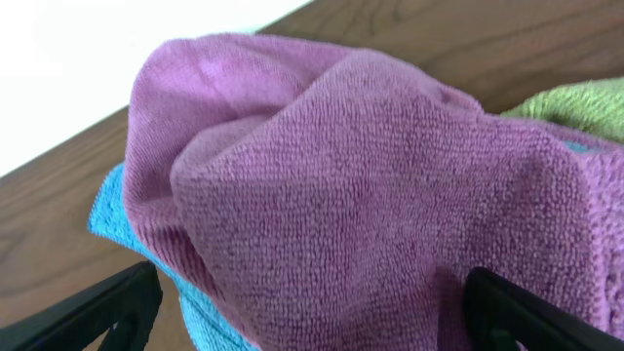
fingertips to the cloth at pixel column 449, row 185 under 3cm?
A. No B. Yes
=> A. No
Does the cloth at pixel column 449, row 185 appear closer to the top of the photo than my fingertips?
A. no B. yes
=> B. yes
